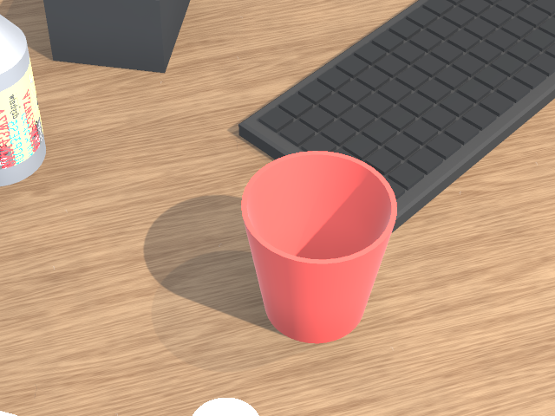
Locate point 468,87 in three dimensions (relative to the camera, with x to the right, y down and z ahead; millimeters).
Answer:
(129, -81, 817)

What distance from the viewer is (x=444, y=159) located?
0.773 m

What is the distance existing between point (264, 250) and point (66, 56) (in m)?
0.293

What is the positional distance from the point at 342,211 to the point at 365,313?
6.2 centimetres

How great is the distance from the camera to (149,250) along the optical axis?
0.737 meters

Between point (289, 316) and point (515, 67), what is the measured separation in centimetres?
27.5

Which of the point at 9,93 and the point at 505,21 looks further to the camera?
the point at 505,21

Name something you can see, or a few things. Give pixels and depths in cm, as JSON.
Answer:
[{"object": "cup", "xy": [317, 225], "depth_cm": 70.6}]

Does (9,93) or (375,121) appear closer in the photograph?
(9,93)

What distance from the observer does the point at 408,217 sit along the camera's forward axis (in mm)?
752

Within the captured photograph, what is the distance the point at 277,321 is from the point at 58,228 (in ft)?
0.520

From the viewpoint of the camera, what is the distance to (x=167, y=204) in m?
0.763

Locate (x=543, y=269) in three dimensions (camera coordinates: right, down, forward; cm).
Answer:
(16.0, 3.7, 72.9)

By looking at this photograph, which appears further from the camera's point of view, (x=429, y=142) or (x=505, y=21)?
(x=505, y=21)

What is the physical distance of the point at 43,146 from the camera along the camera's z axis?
78.8 cm

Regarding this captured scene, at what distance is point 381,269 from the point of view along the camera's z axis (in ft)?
2.387

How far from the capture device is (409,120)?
0.794 m

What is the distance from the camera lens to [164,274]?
28.50 inches
